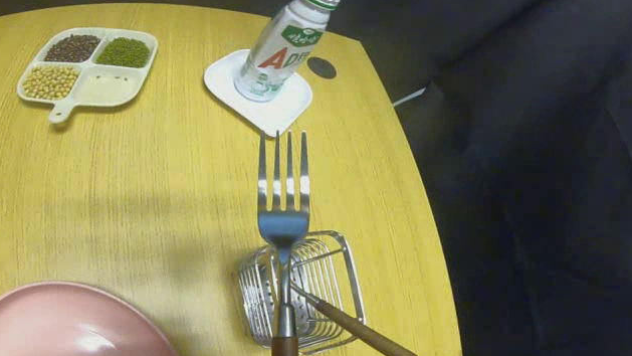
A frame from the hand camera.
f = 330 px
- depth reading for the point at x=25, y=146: 25.4 centimeters
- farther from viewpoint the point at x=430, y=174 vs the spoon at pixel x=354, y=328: The point at x=430, y=174
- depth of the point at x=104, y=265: 24.6 centimeters
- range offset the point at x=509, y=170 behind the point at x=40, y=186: 44.4 centimeters
